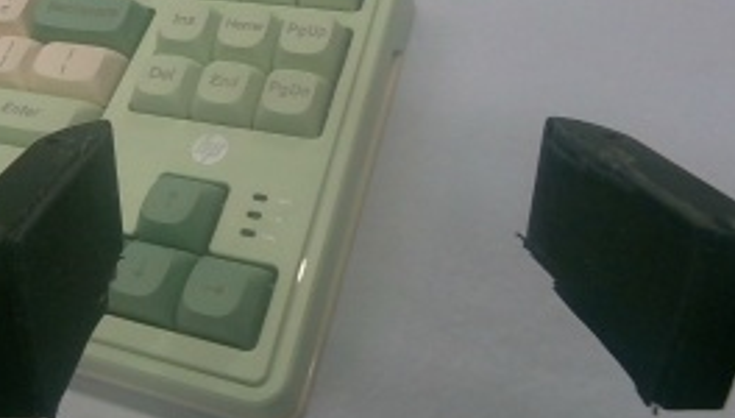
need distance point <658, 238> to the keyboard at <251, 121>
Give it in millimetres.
About 105 millimetres, straight-line.
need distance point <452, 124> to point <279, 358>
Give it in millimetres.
About 95 millimetres, straight-line.
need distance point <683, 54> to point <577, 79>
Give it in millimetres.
About 35 millimetres, straight-line.
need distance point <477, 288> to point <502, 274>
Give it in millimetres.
About 8 millimetres, straight-line.
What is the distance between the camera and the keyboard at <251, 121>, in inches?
Somewhere near 6.2 inches.
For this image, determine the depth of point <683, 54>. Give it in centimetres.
It's 20.4 centimetres away.
